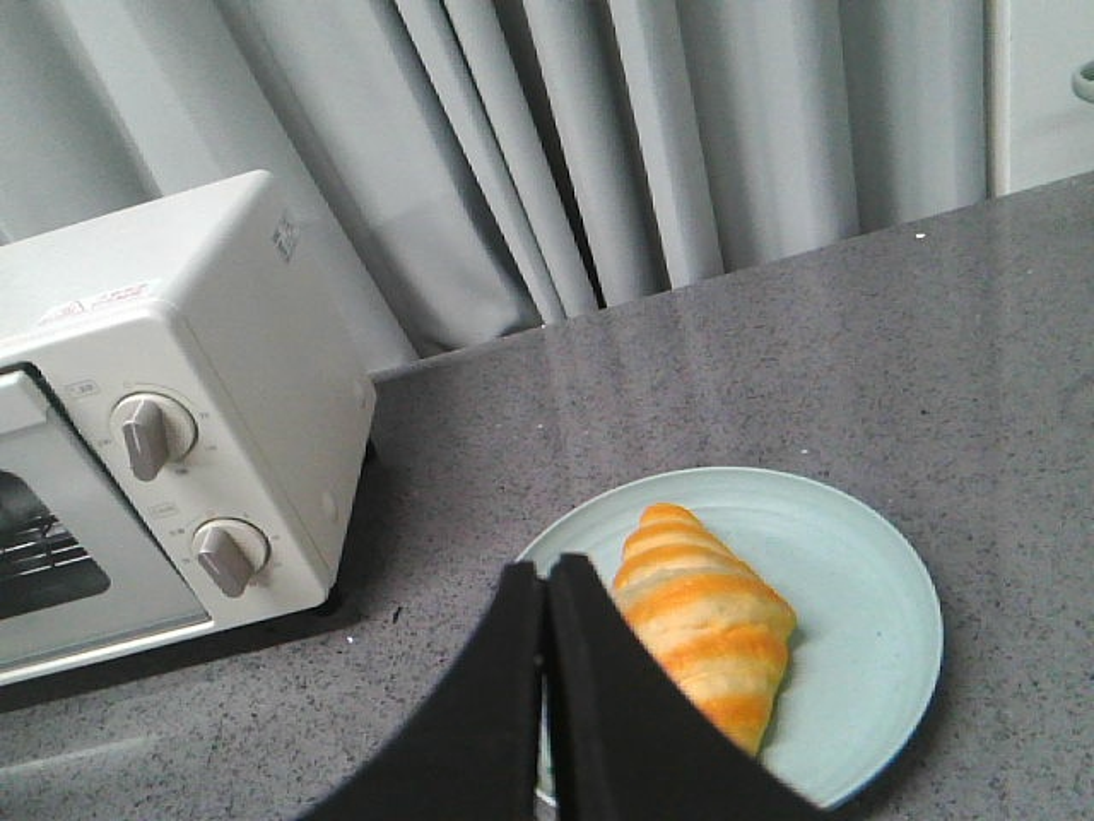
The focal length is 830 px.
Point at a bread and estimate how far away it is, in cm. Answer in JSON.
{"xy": [711, 623], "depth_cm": 33.5}
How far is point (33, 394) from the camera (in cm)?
36.6
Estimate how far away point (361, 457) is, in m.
0.533
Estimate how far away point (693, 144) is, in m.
0.662
